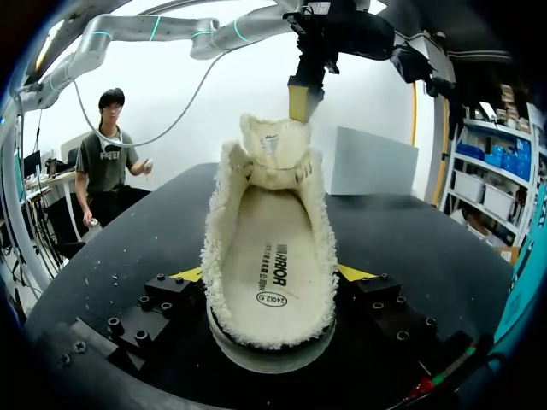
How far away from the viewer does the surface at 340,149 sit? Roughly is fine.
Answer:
330 mm
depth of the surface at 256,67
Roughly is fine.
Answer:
978 mm
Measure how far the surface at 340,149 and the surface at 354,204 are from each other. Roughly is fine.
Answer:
112 mm
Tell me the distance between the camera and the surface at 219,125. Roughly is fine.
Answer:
1166 mm
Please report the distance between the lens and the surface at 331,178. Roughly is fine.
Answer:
357 mm
